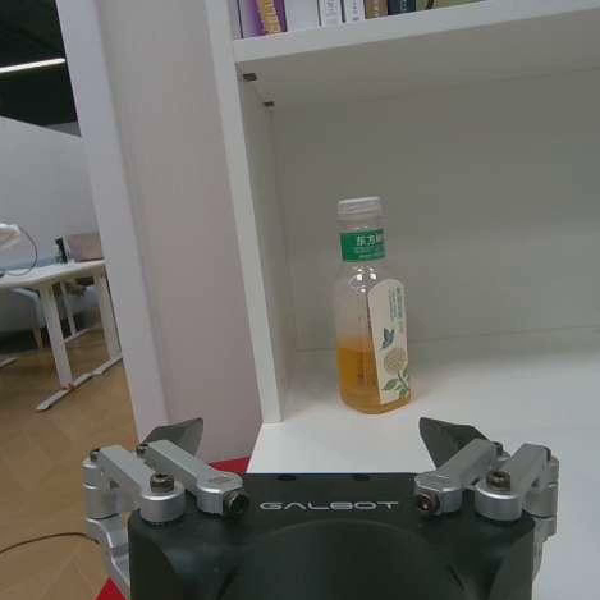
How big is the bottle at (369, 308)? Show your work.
Real size ≈ 20.1 cm
Edge pixels: (362, 199), (376, 412)
Apparent size = √((376 - 362)² + (412 - 199)²) = 213 px
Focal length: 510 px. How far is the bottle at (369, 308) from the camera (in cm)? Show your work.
Distance = focal length · real size / apparent size = 510 · 20.1 / 213 = 48.1 cm
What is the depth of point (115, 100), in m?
0.680
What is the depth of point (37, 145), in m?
5.249
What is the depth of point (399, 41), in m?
0.416
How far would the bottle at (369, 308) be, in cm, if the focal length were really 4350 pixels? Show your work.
Distance = focal length · real size / apparent size = 4350 · 20.1 / 213 = 410.5 cm
